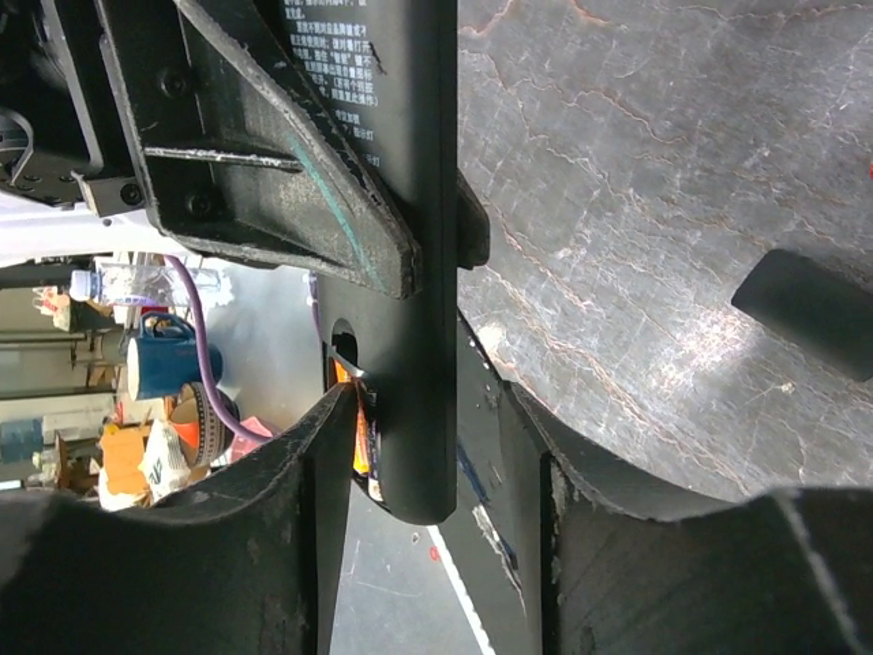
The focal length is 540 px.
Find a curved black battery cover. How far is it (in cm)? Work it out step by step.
Position in the image: (789, 294)
Endpoints: (797, 344), (838, 276)
Apparent span = √((838 − 797)² + (344 − 276)²) = 79 px
Physical span ≈ 2.8 cm
Distance = focal length × physical span / apparent span = 540 × 2.8 / 79 = 19.1 cm
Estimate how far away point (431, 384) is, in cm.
13.2
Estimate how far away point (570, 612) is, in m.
0.077
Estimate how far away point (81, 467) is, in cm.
448.5
